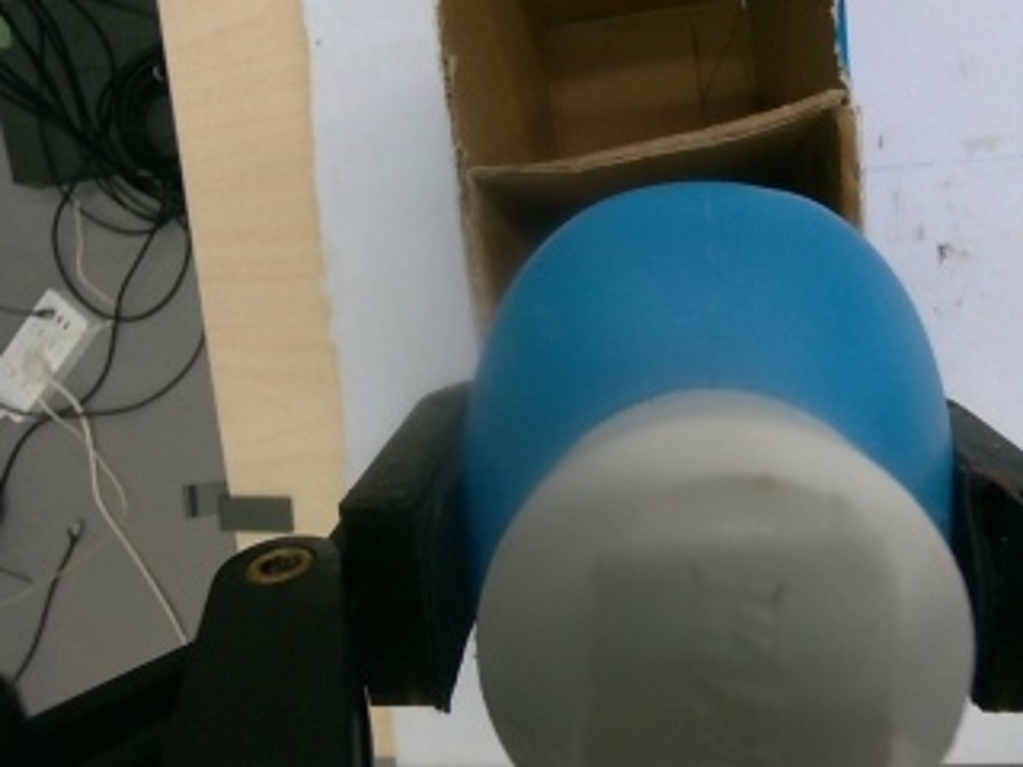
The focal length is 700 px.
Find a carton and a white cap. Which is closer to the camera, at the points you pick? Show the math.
Carton: pixel (615, 94), depth ≈ 32.2 cm
White cap: pixel (724, 615), depth ≈ 5.7 cm
Compare the depths: 5.7 < 32.2
Closer to the camera: white cap
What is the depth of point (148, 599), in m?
1.077
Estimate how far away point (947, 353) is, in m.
0.327
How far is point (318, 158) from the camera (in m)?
0.348
